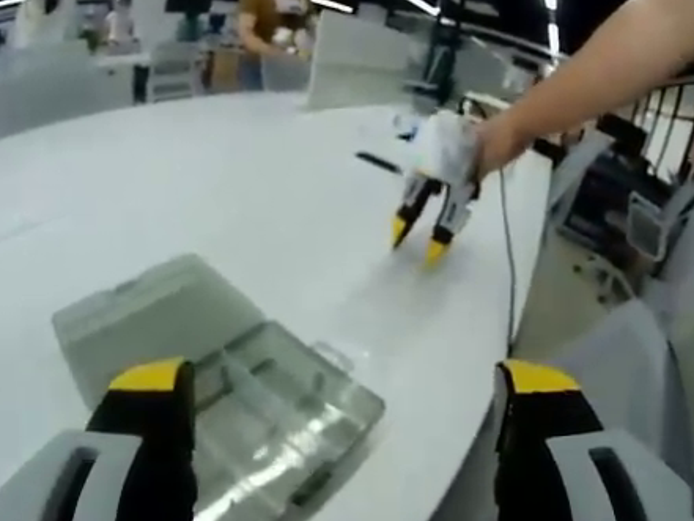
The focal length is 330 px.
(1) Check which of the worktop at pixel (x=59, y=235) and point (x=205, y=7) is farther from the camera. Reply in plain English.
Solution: Point (x=205, y=7) is farther.
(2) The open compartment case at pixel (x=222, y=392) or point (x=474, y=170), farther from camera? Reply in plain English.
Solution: point (x=474, y=170)
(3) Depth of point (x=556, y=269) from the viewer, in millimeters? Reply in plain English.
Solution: Depth: 2246 millimetres.
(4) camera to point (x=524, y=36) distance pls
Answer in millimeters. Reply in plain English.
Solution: It's roughly 3432 millimetres from the lens.
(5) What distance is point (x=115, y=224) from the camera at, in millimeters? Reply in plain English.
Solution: Estimated at 380 millimetres.
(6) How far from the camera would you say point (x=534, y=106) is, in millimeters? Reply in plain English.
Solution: Depth: 303 millimetres.
